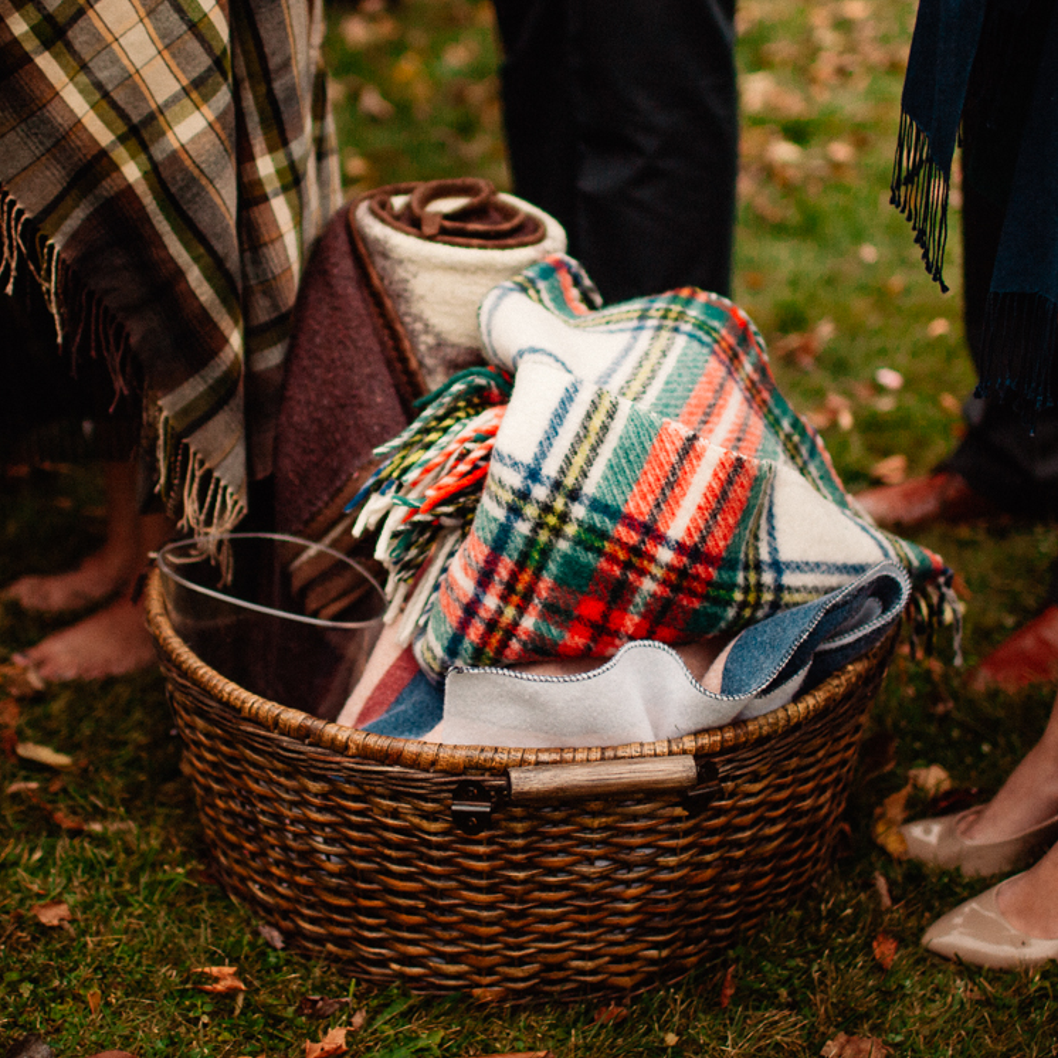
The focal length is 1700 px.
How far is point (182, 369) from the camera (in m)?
1.274
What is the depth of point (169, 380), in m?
1.275
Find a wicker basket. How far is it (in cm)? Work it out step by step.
Location: (512, 838)
Endpoints: (206, 826), (831, 838)
Size in pixels = √((831 - 206)² + (838 - 826)²) = 625 px
Actual size ≈ 41.8 cm
Depth = focal length × actual size / size in pixels = 1700 × 41.8 / 625 = 113.7 cm
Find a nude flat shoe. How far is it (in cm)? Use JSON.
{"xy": [1027, 950], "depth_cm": 118.0}
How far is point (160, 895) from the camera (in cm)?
126.5
